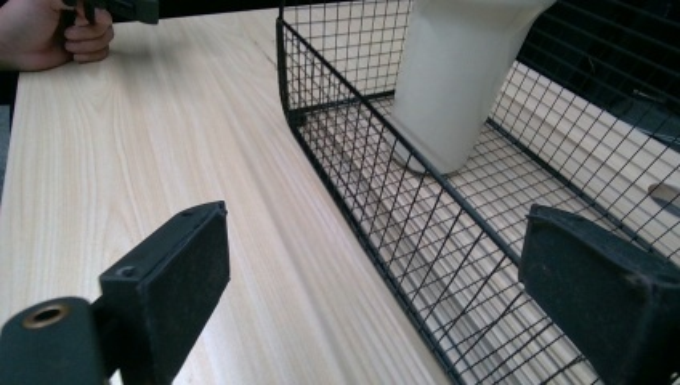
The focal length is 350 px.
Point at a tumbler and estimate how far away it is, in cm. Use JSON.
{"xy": [465, 72], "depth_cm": 23.5}
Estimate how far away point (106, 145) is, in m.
0.307
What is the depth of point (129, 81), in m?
0.382
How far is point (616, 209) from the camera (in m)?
0.304
